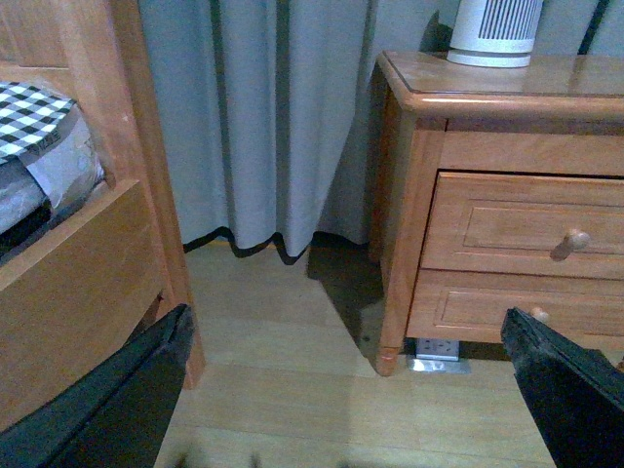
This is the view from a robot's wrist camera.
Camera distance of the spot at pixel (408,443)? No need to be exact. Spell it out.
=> fifty-nine centimetres
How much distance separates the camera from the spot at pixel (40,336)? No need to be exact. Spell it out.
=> thirty-one centimetres
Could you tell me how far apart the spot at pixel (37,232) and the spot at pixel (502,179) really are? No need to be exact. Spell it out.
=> fifty centimetres
